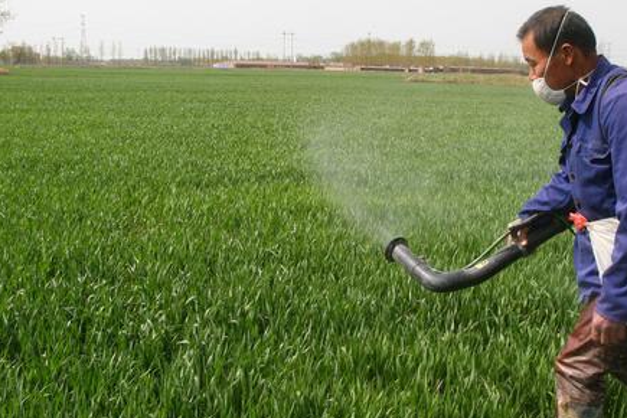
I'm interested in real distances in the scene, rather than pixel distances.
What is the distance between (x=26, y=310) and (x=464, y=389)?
233 cm

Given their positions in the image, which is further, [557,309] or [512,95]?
[512,95]

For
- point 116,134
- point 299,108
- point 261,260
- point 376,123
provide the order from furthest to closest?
point 299,108 > point 376,123 > point 116,134 > point 261,260

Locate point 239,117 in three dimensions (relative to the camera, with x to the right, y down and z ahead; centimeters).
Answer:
(-230, -289, 2096)

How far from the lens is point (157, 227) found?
588cm

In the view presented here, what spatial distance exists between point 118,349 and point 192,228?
8.49 ft

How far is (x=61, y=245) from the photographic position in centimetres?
498

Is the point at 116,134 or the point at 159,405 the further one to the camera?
the point at 116,134

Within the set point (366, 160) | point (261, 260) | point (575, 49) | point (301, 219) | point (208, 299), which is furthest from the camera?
point (366, 160)

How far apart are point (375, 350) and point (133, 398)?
117cm

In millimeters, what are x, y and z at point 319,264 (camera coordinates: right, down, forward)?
(46, 405, 4825)

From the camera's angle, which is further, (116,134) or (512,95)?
(512,95)

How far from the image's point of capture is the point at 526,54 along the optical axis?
2492 millimetres

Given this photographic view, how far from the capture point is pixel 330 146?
48.7 feet

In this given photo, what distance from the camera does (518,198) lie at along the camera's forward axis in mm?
7870

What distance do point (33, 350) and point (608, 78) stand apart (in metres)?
2.81

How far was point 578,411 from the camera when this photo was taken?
8.03 ft

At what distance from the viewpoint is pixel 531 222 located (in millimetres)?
2812

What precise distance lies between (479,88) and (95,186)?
50.3 meters

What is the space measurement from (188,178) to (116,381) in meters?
6.31

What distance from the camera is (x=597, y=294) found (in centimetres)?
248

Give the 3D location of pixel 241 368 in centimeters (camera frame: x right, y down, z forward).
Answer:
(-31, 70, 294)

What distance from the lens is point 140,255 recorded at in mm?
4789
